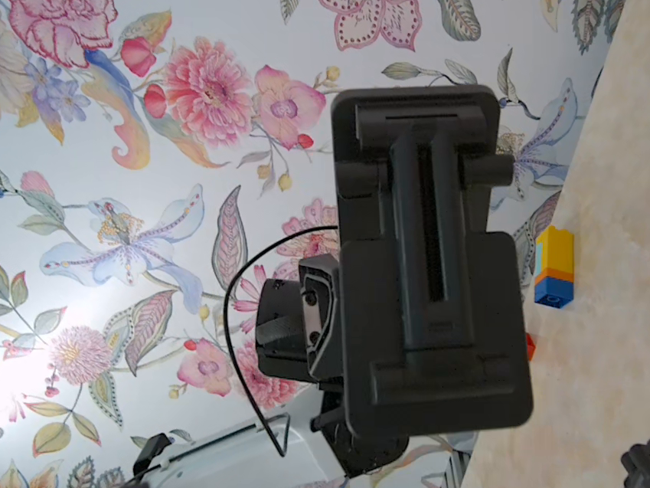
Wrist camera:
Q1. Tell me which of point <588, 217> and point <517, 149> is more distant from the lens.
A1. point <517, 149>

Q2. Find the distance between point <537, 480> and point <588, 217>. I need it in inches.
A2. 10.5

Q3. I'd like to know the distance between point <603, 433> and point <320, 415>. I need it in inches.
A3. 9.6

